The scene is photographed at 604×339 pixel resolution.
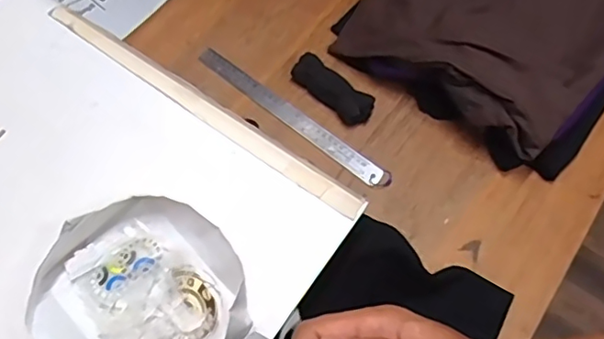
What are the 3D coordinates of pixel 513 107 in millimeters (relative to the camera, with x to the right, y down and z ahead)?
(264, -77, 709)

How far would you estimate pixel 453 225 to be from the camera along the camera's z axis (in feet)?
2.42

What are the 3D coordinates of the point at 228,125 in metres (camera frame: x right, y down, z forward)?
(-0.079, -0.047, 0.611)

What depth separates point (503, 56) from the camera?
751 millimetres

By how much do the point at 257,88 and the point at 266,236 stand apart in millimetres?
323

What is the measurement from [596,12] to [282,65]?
18.64 inches

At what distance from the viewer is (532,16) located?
813 mm

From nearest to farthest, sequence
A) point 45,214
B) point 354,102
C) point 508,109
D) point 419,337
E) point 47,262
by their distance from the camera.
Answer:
point 419,337, point 47,262, point 45,214, point 508,109, point 354,102

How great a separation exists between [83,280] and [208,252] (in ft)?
0.39

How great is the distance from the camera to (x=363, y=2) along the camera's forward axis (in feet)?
2.85

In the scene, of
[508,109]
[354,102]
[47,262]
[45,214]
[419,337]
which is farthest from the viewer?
[354,102]

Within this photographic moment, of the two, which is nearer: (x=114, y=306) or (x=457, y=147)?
(x=114, y=306)

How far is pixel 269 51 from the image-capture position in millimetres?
852

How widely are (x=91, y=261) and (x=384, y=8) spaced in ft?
1.80

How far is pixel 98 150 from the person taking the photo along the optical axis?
1.987ft

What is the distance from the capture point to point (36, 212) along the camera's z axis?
1.885ft

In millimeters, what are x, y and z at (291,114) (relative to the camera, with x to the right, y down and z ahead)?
(-15, -77, 804)

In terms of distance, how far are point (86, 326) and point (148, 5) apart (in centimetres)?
55.2

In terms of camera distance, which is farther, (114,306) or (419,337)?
(114,306)

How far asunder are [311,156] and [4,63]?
389 millimetres

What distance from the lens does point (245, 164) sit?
0.59 metres

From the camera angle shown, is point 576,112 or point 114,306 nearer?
point 114,306

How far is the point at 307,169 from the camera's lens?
0.59 meters
